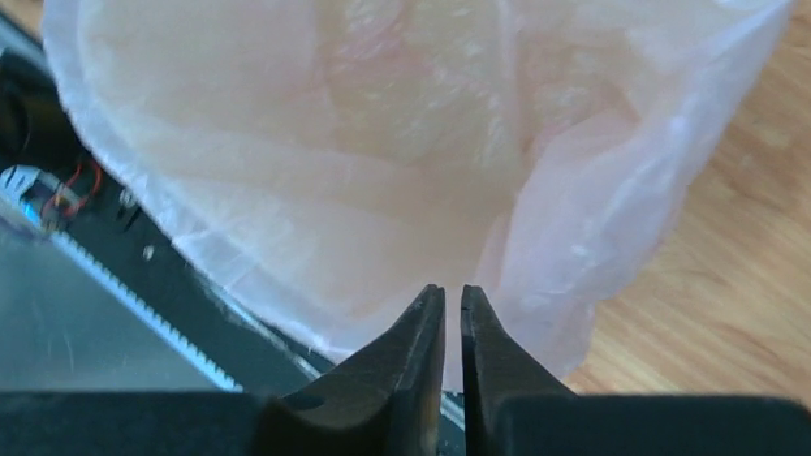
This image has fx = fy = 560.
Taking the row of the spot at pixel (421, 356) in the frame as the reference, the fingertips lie above it.
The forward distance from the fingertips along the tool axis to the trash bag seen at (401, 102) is 21.5 cm.
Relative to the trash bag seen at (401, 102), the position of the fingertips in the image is lower.
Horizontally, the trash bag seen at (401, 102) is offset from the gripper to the left.
